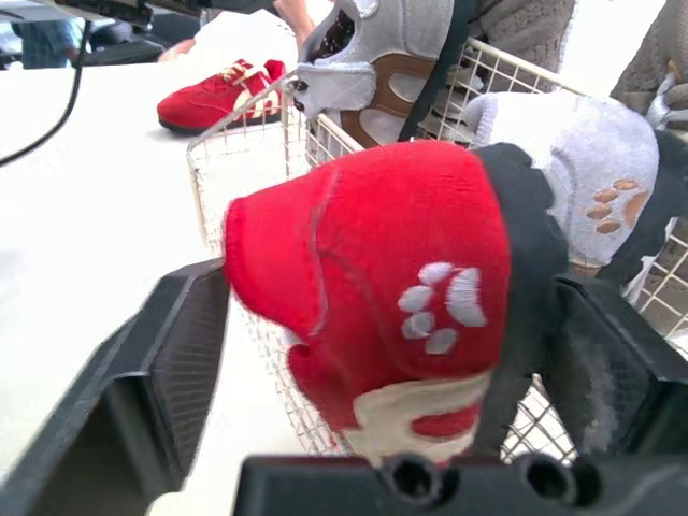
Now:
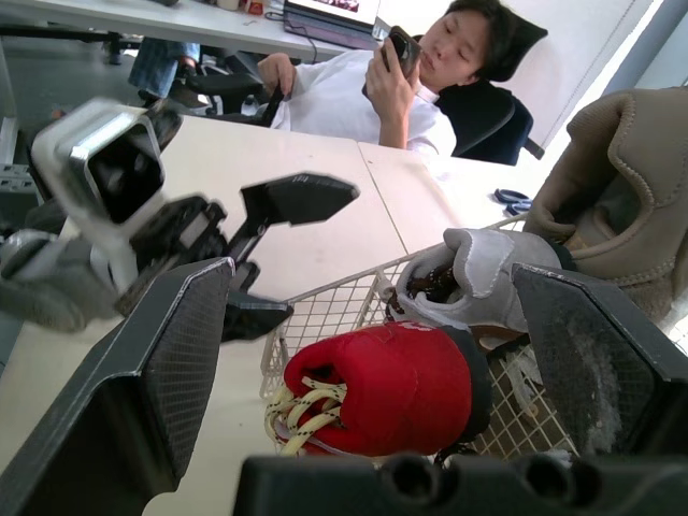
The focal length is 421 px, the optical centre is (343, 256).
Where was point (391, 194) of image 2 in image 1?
hidden
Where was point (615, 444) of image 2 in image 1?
on the gripper
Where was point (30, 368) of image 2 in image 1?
out of view
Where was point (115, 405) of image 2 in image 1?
on the gripper
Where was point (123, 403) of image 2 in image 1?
on the gripper
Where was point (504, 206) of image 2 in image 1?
hidden
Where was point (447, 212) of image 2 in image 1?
hidden
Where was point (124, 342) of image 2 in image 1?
on the gripper
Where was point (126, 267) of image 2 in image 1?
out of view
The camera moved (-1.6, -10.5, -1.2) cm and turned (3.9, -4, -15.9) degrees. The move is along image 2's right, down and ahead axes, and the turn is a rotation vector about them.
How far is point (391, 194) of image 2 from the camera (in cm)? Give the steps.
In image 1: hidden, so can't triangulate
Estimated depth ≈ 67.4 cm
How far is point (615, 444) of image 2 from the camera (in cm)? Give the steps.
In image 1: it moves with the camera, so can't triangulate
Estimated depth ≈ 6.6 cm
